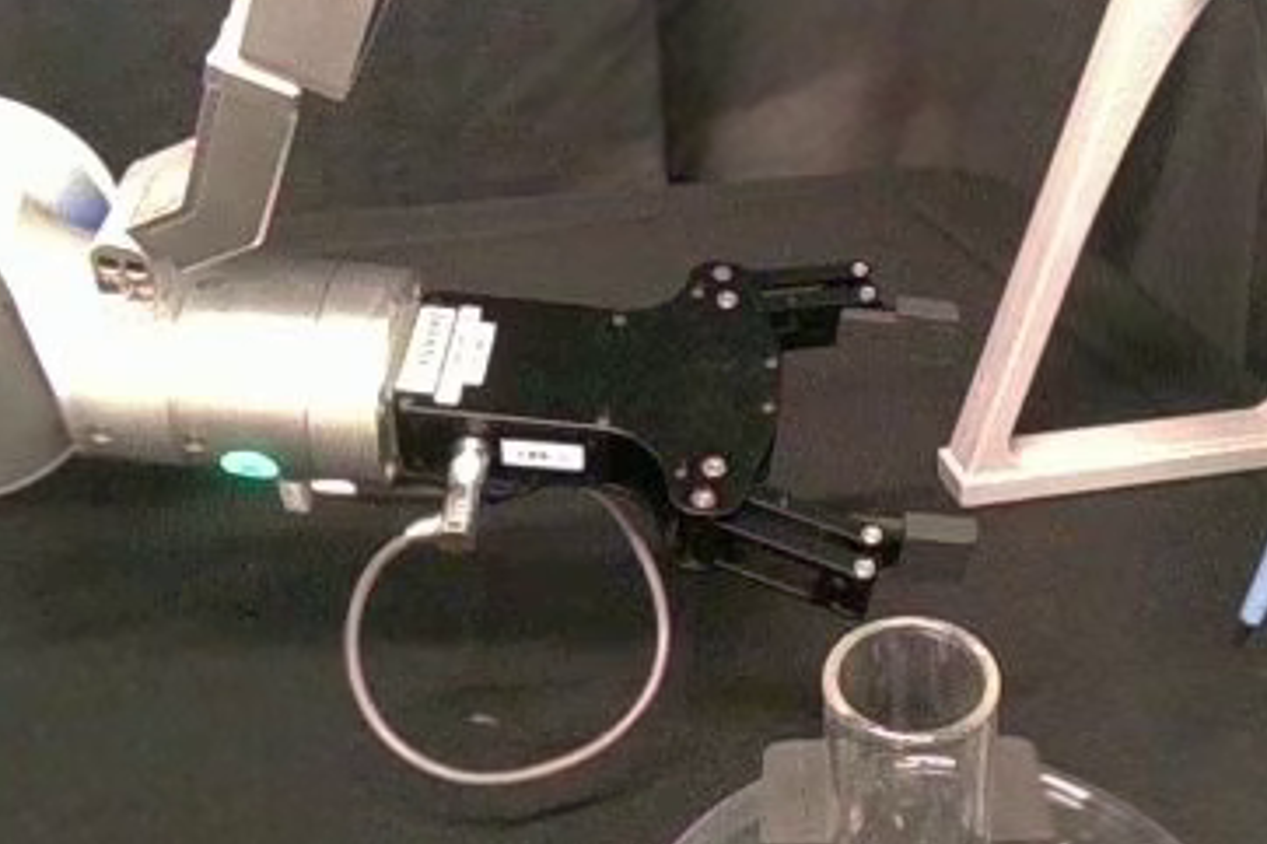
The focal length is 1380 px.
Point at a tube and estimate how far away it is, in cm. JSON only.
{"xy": [911, 688], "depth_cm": 14.5}
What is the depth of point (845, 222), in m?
0.768
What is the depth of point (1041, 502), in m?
0.525
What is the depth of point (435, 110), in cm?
74.5
